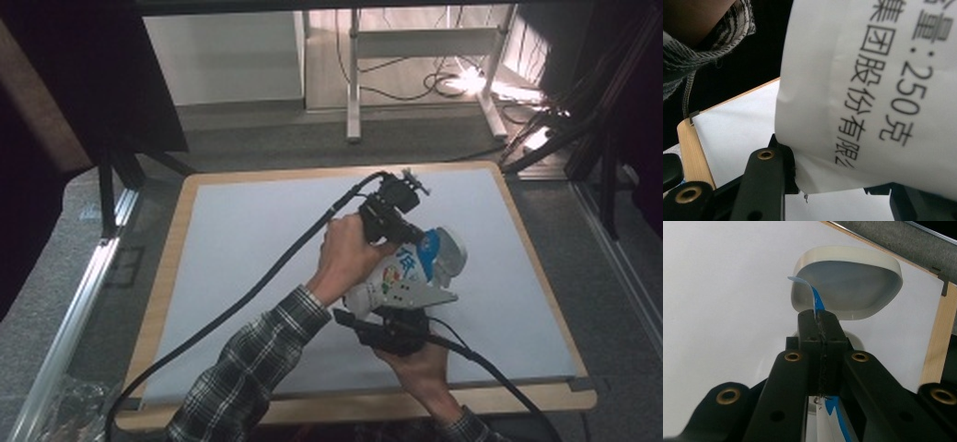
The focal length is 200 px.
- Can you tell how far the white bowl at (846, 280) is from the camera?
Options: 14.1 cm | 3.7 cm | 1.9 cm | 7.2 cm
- 14.1 cm
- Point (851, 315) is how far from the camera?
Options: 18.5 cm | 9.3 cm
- 18.5 cm
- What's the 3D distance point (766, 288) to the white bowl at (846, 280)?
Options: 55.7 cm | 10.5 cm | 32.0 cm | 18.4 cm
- 18.4 cm
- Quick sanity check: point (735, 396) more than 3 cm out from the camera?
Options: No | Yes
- Yes
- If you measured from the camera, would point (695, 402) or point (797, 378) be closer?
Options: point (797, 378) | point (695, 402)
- point (797, 378)
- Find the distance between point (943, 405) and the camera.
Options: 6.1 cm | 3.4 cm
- 6.1 cm
